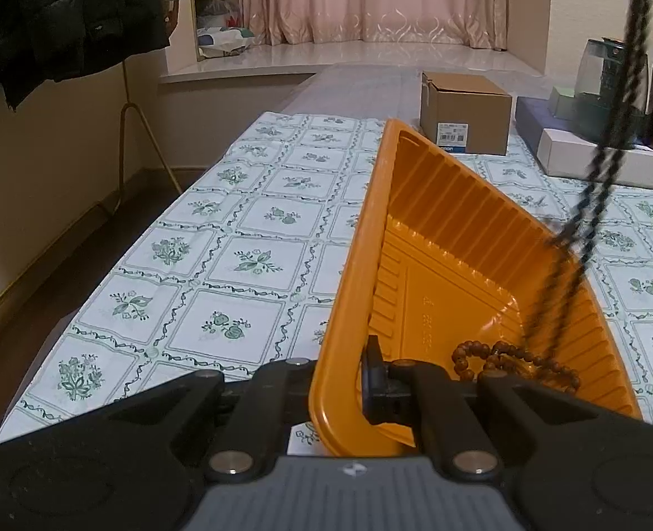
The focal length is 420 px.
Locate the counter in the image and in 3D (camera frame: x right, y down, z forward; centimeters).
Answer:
(230, 267), at (-9.4, 0.3, 40.1)

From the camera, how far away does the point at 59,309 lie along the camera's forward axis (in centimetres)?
116.9

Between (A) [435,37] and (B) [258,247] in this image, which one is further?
(A) [435,37]

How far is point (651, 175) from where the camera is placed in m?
0.51

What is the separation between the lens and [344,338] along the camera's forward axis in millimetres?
123

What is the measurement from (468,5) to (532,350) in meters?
2.06

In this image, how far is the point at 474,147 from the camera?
61.9 centimetres

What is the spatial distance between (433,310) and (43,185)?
1399 millimetres

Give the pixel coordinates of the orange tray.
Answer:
(454, 222)

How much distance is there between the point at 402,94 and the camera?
3.003 feet

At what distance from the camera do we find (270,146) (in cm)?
64.4

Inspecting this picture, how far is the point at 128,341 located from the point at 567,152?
2.035 ft

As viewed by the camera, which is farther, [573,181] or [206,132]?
[206,132]

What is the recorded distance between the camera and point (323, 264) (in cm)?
40.3

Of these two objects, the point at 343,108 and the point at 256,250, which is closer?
the point at 256,250

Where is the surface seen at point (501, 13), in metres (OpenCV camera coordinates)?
(0.860, -1.253, 1.669)

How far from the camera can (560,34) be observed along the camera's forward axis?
1.13 metres

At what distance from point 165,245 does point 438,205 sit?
287mm

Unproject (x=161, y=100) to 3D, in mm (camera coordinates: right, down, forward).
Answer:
(-710, -683, 1563)
